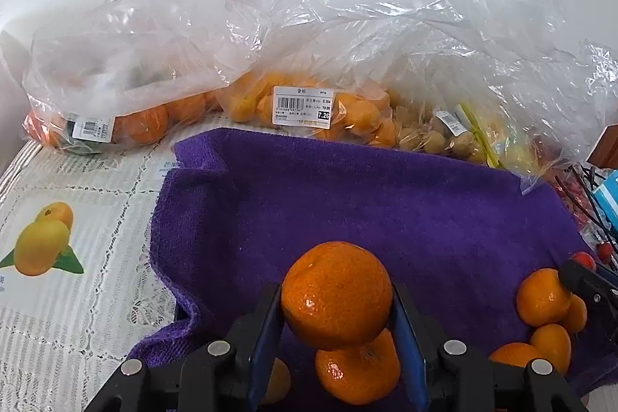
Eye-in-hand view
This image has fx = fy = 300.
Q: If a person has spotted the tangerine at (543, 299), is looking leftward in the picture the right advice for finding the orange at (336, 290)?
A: yes
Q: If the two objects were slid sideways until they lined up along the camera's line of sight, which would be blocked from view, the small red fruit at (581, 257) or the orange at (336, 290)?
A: the small red fruit
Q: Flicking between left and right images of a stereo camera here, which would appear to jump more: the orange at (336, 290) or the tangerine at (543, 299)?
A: the orange
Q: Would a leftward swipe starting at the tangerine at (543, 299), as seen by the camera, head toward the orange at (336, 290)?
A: yes
